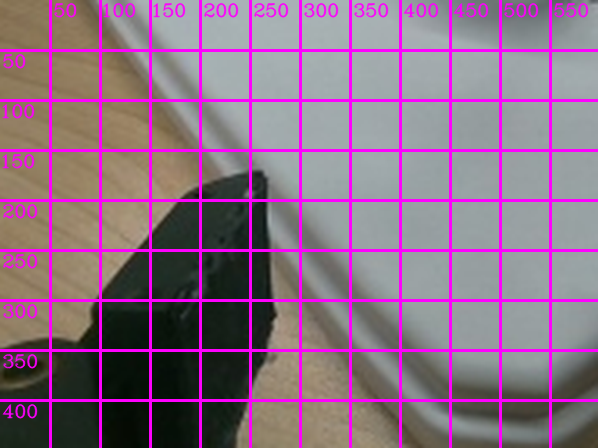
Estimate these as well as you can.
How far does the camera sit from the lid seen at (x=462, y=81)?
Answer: 14.8 cm.
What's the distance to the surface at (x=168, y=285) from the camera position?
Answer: 7.5 cm.
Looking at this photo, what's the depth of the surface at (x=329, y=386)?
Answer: 15.1 cm.
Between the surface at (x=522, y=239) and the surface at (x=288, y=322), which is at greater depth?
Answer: The surface at (x=288, y=322).
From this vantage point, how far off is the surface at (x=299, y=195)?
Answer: 14.4 cm.
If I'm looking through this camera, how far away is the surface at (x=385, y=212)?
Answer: 13.5 cm.
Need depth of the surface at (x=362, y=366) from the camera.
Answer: 14.0 cm.
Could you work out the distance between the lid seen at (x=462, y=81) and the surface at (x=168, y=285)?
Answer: 9.4 cm.
